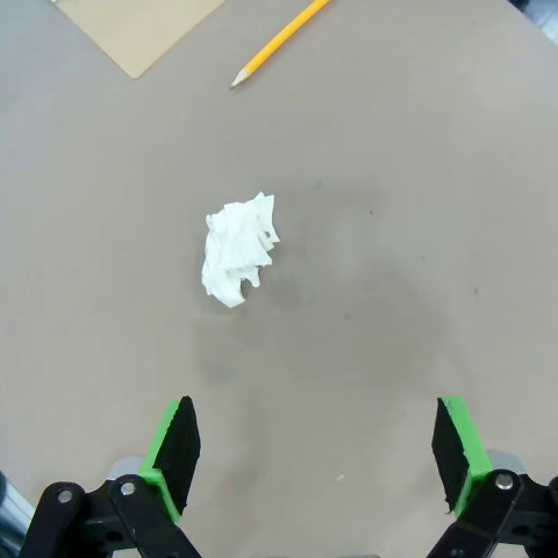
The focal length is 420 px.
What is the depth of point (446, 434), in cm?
11.7
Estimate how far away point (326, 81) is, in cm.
26.4
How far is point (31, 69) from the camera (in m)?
0.257
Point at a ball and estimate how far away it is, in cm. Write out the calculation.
Pixel: (238, 249)
Opposite edges: (236, 305), (245, 201)
Span in pixels = sqrt((245 - 236)^2 + (305 - 201)^2) = 104 px
Actual span: about 6.4 cm
Distance from the camera = focal length * actual span / span in pixels = 420 * 6.4 / 104 = 25.8 cm
